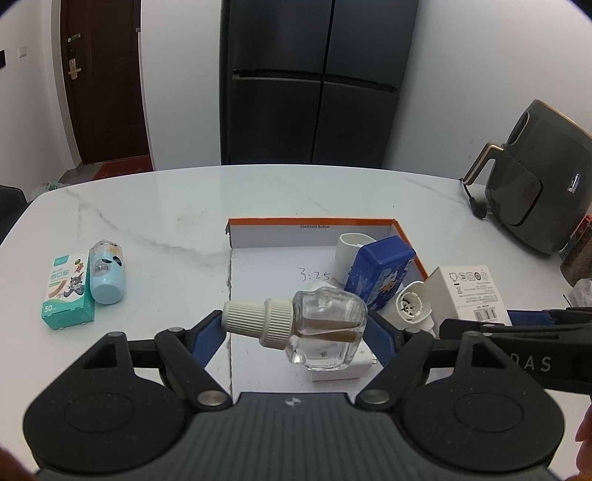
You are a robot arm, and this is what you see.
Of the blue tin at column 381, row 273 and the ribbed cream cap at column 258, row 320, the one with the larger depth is the blue tin.
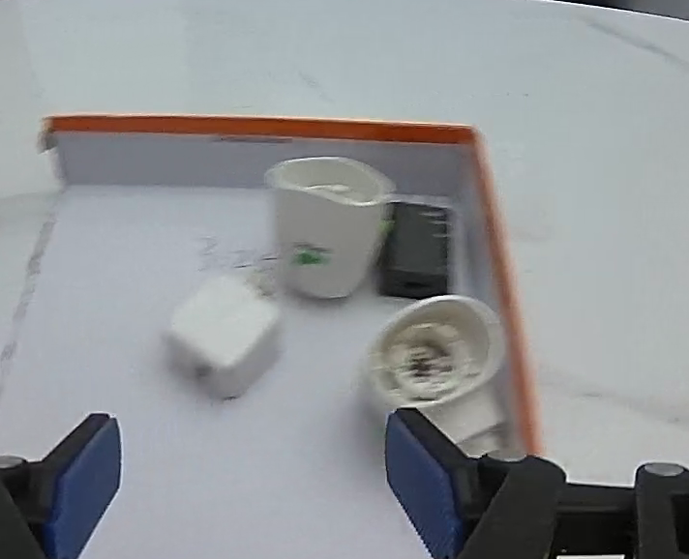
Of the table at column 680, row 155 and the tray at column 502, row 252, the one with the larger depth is the table.
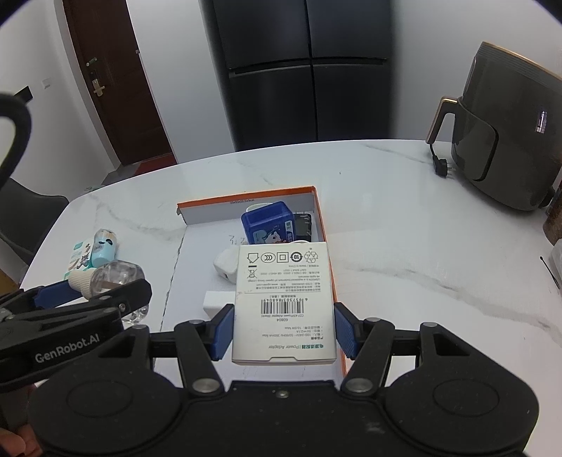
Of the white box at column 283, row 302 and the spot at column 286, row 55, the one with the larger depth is the spot at column 286, row 55.
